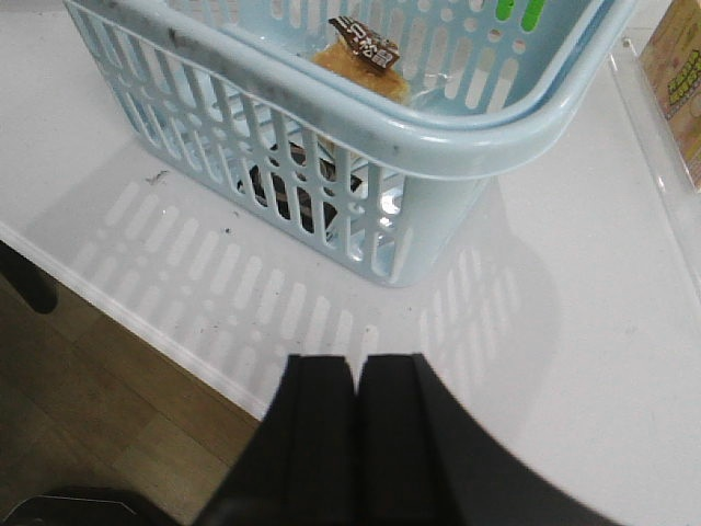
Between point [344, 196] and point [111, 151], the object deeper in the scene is point [111, 151].
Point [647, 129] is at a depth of 18.5 in.
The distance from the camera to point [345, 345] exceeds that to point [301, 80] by 5.7 in.
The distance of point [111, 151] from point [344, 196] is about 9.2 in.
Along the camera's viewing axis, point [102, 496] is 40.9 in out.
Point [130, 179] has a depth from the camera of 16.3 in.
